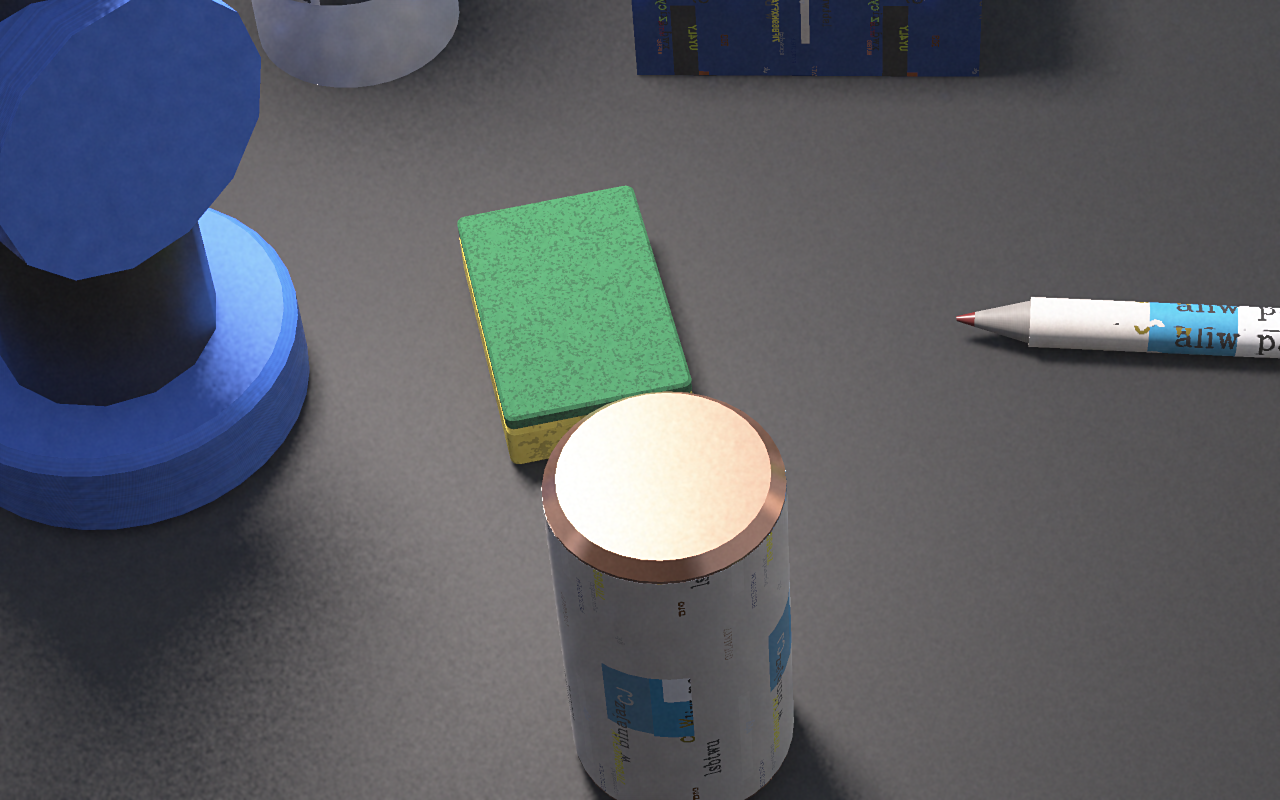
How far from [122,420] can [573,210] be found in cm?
17.1

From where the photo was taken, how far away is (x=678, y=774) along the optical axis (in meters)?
0.82

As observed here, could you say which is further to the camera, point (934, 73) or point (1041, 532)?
point (934, 73)

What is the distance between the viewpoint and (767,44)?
1036mm

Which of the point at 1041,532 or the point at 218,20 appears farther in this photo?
the point at 1041,532

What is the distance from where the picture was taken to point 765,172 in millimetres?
1016

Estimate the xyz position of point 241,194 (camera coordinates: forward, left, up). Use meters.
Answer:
(1.024, 0.142, 0.073)

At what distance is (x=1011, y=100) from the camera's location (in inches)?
40.66

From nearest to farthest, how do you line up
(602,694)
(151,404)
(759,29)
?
1. (602,694)
2. (151,404)
3. (759,29)

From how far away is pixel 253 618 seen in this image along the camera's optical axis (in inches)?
35.43

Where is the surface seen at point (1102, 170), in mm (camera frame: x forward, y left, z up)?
(1007, -162, 80)

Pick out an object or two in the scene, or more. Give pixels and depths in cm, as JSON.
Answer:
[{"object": "sponge", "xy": [568, 313], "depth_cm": 94.4}]

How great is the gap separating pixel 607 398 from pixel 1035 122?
0.21 m

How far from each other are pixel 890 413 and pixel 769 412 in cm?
4.0

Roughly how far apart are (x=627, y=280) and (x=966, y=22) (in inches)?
6.62

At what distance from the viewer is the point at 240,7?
109.0 cm

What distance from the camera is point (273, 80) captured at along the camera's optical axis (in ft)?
3.48

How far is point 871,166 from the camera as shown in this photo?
39.96 inches
